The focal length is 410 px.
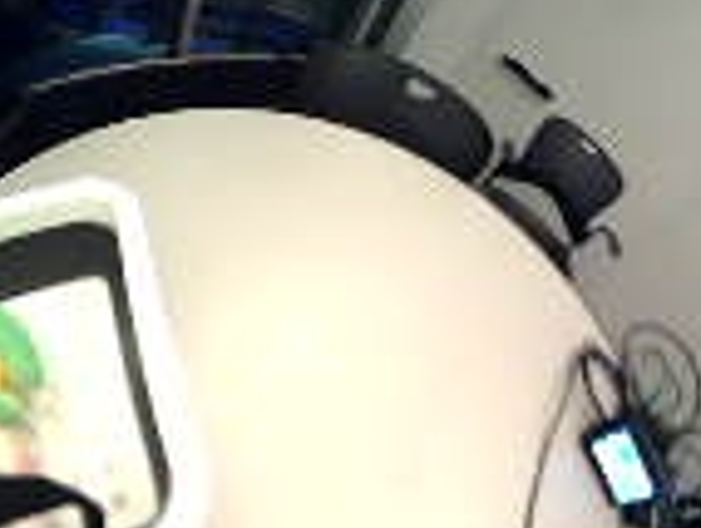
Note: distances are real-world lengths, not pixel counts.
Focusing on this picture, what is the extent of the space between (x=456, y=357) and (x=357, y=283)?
5.57 inches

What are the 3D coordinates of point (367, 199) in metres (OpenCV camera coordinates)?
(0.023, -0.088, 0.553)

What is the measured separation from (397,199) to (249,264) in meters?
0.25

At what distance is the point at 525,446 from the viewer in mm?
423

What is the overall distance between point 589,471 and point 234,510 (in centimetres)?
48.9

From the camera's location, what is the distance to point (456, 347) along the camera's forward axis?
46.0cm

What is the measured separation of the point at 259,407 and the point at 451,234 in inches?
14.81

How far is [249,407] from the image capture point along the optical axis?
0.33 m

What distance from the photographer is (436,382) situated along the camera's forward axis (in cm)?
41.9

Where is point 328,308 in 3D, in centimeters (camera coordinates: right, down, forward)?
(-2.3, 4.6, 41.8)

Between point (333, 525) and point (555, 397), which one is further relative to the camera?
point (555, 397)

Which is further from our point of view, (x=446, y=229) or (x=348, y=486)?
(x=446, y=229)

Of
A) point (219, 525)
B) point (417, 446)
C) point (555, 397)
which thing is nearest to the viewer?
point (219, 525)

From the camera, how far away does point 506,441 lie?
1.359 ft

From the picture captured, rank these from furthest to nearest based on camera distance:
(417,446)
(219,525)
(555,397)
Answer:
(555,397), (417,446), (219,525)

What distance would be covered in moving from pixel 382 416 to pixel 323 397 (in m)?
0.06

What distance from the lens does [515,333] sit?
52.4cm

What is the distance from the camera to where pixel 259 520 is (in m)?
0.27

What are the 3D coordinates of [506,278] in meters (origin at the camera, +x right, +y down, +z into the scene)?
(0.229, 0.012, 0.580)

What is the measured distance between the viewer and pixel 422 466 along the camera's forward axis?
35.1cm

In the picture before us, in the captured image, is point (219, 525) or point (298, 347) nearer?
point (219, 525)

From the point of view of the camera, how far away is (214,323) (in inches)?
14.39

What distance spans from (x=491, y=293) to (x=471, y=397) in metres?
0.17
